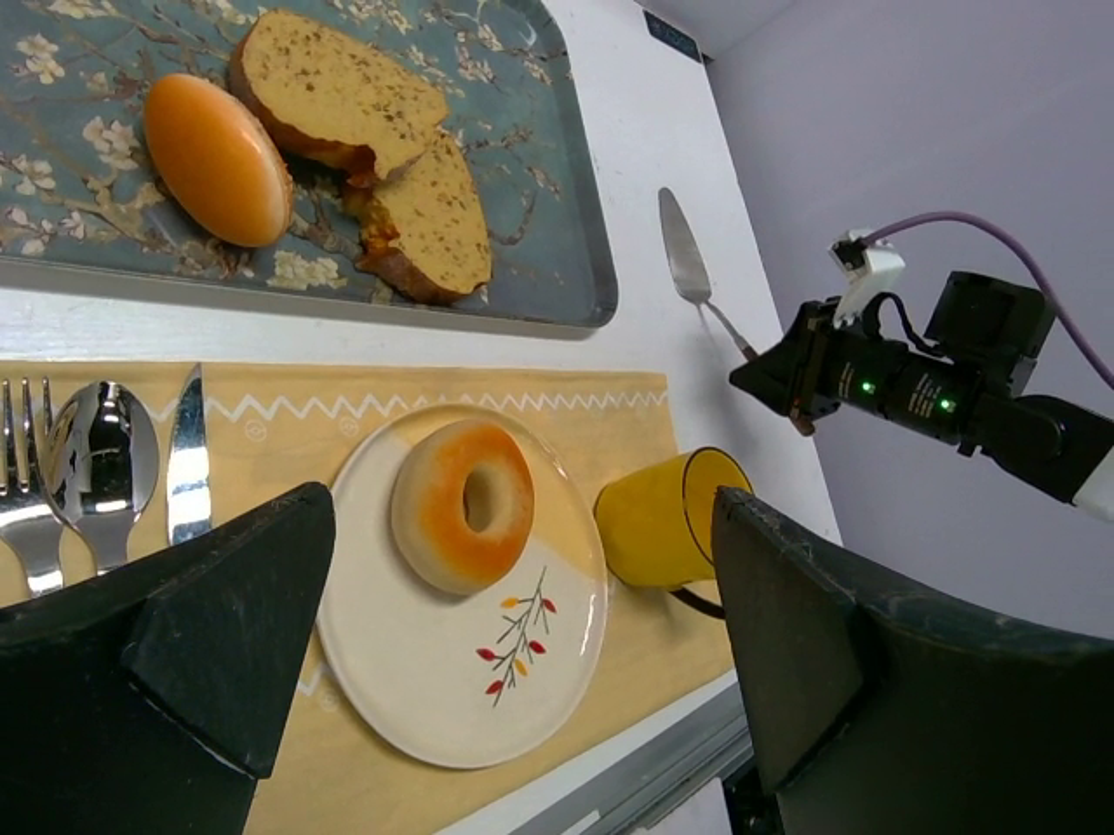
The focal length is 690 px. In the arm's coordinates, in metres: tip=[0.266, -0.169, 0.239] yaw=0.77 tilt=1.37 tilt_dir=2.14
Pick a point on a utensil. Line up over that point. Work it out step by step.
Utensil: at (101, 474)
Where the gripper would land: (183, 605)
Gap right in the image ≈ -0.046 m
Gap up in the image ≈ 0.045 m
Image right, in the arm's axes = (cos(yaw), sin(yaw)) = (cos(0.77), sin(0.77)) = (0.718, 0.696)
Image up, in the arm's axes = (-sin(yaw), cos(yaw)) = (-0.696, 0.718)
Move = gap right × image right + gap up × image up = -0.046 × (0.718, 0.696) + 0.045 × (-0.696, 0.718) = (-0.064, 0.000) m
Goal = tip + move = (0.266, -0.169) + (-0.064, 0.000) = (0.202, -0.169) m
Length of the move = √((-0.064)² + 0.000²) = 0.064 m
Lined up already (within 0.02 m)? 0.064 ≥ 0.02, so no
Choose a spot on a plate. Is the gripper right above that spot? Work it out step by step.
Plate: at (465, 682)
Where the gripper would land: (183, 605)
Gap right in the image ≈ 0.153 m
Gap up in the image ≈ -0.026 m
Image right, in the arm's axes = (cos(yaw), sin(yaw)) = (cos(0.77), sin(0.77)) = (0.718, 0.696)
Image up, in the arm's axes = (-sin(yaw), cos(yaw)) = (-0.696, 0.718)
Move = gap right × image right + gap up × image up = 0.153 × (0.718, 0.696) + (-0.026) × (-0.696, 0.718) = (0.128, 0.088) m
Goal = tip + move = (0.266, -0.169) + (0.128, 0.088) = (0.394, -0.081) m
Length of the move = √(0.128² + 0.088²) = 0.155 m
Lined up (within 0.02 m)? 0.155 ≥ 0.02, so no
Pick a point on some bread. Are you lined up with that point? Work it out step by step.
Bread: at (342, 105)
Where the gripper would land: (183, 605)
Gap right in the image ≈ 0.011 m
Gap up in the image ≈ 0.265 m
Image right, in the arm's axes = (cos(yaw), sin(yaw)) = (cos(0.77), sin(0.77)) = (0.718, 0.696)
Image up, in the arm's axes = (-sin(yaw), cos(yaw)) = (-0.696, 0.718)
Move = gap right × image right + gap up × image up = 0.011 × (0.718, 0.696) + 0.265 × (-0.696, 0.718) = (-0.177, 0.198) m
Goal = tip + move = (0.266, -0.169) + (-0.177, 0.198) = (0.089, 0.029) m
Length of the move = √((-0.177)² + 0.198²) = 0.266 m
Lined up (within 0.02 m)? 0.266 ≥ 0.02, so no
